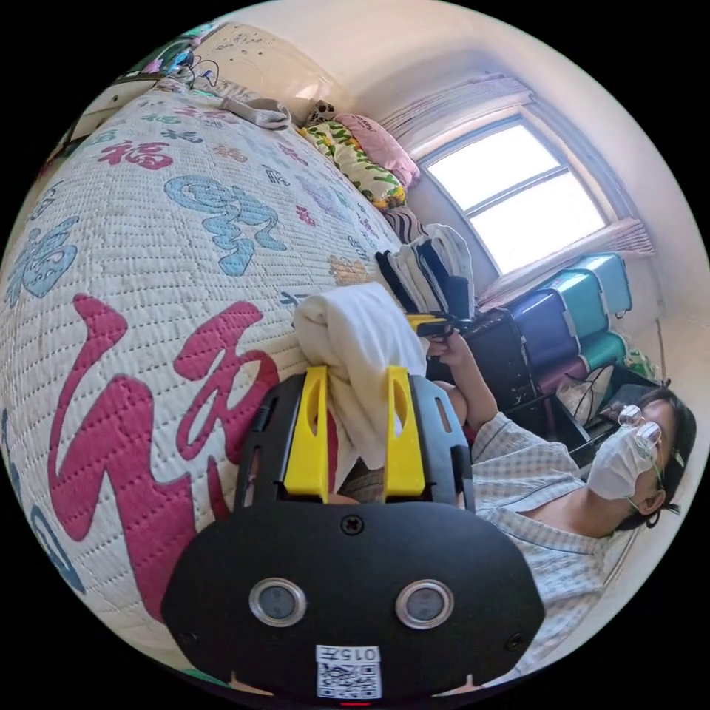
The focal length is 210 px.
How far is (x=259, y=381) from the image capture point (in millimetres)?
133

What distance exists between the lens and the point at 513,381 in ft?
3.69

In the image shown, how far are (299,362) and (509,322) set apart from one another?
1.36m

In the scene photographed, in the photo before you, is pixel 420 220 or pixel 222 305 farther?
pixel 420 220

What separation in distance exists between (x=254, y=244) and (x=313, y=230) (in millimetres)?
177

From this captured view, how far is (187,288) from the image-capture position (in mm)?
120

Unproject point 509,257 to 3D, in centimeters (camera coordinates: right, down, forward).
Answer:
(148.2, -100.6, 154.6)

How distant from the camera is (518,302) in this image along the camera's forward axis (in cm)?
130.3

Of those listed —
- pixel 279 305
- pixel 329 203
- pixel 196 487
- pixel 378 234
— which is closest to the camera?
pixel 196 487

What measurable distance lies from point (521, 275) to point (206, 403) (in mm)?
2020

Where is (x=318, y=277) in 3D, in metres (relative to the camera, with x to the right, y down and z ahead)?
(-0.057, -0.120, 0.282)

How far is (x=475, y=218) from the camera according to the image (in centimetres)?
162.7

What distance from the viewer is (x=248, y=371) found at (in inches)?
5.12

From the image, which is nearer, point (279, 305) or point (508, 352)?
point (279, 305)

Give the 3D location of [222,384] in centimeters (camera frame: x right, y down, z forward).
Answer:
(-8.2, 1.4, 10.9)

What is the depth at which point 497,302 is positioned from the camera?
1418 millimetres

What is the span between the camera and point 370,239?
62.3 centimetres

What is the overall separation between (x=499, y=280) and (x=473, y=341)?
83.2 cm

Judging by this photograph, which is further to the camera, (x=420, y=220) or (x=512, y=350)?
(x=420, y=220)

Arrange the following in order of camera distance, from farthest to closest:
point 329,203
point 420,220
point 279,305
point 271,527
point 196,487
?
1. point 420,220
2. point 329,203
3. point 279,305
4. point 196,487
5. point 271,527

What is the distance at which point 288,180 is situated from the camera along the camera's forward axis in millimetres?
348

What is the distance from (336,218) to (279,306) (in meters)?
0.41

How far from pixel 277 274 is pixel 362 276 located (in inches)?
9.70
